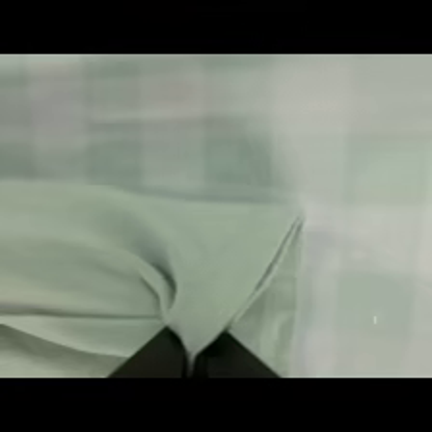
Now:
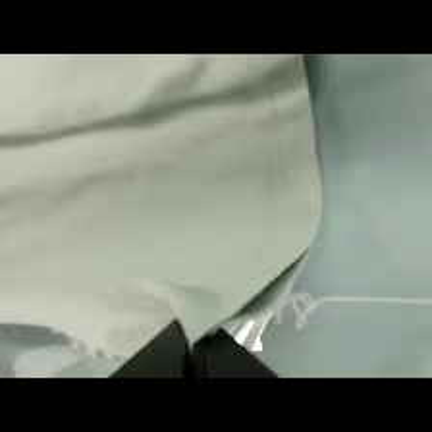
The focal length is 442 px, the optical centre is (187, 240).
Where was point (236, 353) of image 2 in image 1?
on the gripper
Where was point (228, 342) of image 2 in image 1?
on the gripper
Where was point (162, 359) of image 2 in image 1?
on the gripper
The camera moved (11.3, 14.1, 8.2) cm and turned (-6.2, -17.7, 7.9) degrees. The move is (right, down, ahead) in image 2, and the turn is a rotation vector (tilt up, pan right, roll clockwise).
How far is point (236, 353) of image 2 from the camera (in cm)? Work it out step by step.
Match in image 1: it moves with the camera, so can't triangulate
Estimated depth ≈ 14.8 cm
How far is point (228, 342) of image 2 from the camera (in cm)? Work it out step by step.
Match in image 1: it moves with the camera, so can't triangulate
Estimated depth ≈ 15.9 cm
